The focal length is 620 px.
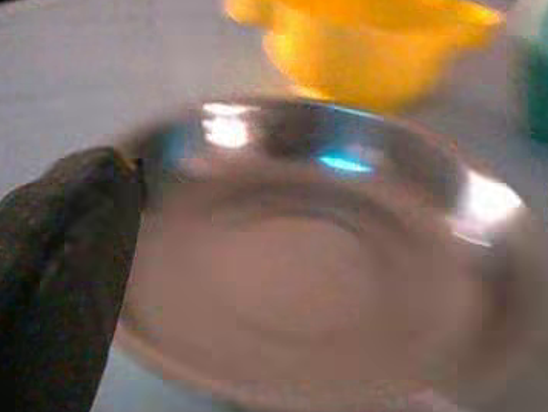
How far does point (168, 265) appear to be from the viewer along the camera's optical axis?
0.22m

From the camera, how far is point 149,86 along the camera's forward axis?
0.33 m

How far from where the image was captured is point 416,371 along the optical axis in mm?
186

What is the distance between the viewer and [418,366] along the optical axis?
7.41 inches

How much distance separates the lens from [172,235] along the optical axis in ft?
0.76

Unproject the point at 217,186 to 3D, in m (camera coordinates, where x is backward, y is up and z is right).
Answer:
(-0.257, 0.008, -0.023)

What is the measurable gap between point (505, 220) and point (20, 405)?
19.9cm

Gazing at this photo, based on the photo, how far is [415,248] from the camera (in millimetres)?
238

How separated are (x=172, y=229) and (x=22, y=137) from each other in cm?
9.7

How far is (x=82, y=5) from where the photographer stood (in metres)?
0.43

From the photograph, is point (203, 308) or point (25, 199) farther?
point (203, 308)

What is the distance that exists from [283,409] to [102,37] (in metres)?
0.30

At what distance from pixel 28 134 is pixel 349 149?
0.473 ft

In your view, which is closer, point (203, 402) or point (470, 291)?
point (203, 402)

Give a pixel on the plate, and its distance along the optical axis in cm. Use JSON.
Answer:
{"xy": [326, 251], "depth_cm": 23.8}

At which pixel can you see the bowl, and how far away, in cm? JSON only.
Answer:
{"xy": [355, 29], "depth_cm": 29.0}

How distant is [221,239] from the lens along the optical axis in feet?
0.78

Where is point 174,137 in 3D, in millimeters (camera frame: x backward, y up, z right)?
(-252, 28, -40)

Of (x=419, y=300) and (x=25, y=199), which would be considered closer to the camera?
(x=25, y=199)
